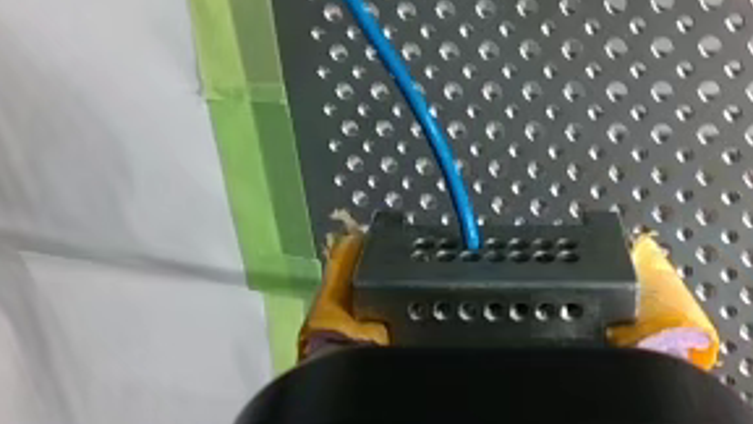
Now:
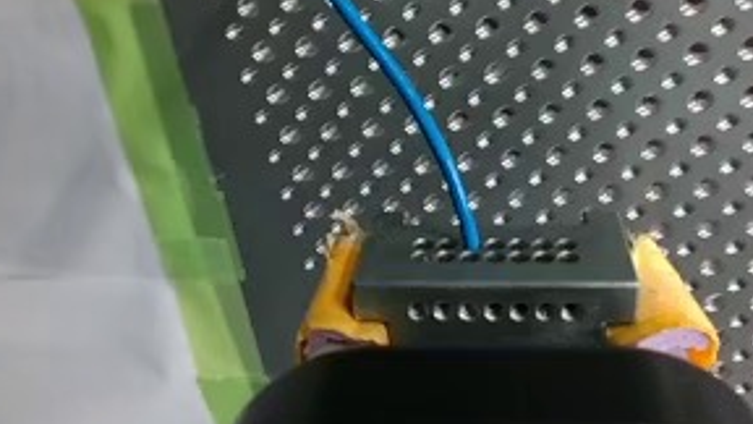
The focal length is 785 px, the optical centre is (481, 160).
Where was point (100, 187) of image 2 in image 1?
out of view
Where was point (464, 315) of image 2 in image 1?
moved
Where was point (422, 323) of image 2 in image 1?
moved
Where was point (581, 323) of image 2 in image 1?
moved
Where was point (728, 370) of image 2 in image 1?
out of view
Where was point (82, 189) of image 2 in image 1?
out of view
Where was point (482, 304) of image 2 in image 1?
moved
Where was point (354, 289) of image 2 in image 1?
on the gripper
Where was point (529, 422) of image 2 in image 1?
on the gripper
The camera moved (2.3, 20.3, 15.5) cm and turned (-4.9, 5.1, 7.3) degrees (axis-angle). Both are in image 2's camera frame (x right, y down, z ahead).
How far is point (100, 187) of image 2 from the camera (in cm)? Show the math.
Same point in image 1: out of view, so can't triangulate
Estimated depth ≈ 39.5 cm
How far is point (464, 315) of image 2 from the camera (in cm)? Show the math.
Same point in image 1: it moved, so can't triangulate
Estimated depth ≈ 12.1 cm
